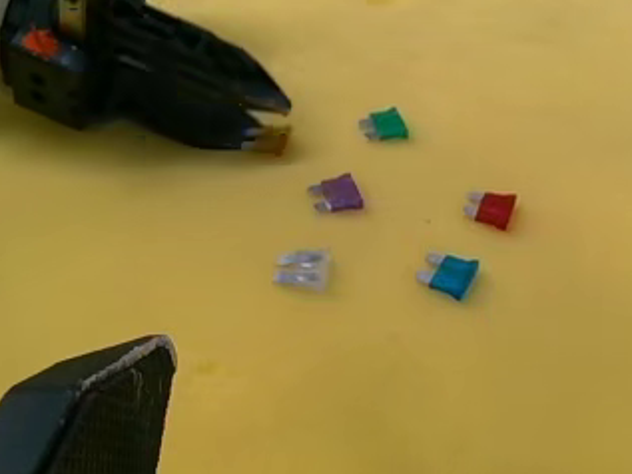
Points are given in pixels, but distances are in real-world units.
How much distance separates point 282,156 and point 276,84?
30 mm

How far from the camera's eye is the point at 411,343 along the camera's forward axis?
0.780 ft

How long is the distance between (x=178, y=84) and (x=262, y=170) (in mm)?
44

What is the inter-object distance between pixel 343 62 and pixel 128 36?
0.11 m

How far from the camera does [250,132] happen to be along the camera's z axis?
1.006 ft

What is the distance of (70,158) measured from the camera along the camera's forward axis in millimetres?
304

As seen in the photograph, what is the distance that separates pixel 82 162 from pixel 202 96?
2.03 inches

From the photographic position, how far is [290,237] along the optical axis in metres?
0.27

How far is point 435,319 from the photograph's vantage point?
24.5 centimetres

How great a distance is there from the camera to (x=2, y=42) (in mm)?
289

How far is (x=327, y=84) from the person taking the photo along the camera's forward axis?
1.144 ft

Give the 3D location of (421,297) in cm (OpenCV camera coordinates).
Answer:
(3.5, 2.0, 25.3)

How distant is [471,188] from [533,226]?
0.03 m

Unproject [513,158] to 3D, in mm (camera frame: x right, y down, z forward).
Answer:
(80, -32, 312)

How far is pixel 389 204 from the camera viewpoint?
28.9 centimetres

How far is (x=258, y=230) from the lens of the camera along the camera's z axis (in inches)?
10.90

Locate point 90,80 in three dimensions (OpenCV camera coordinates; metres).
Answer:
(-0.081, -0.057, 0.293)
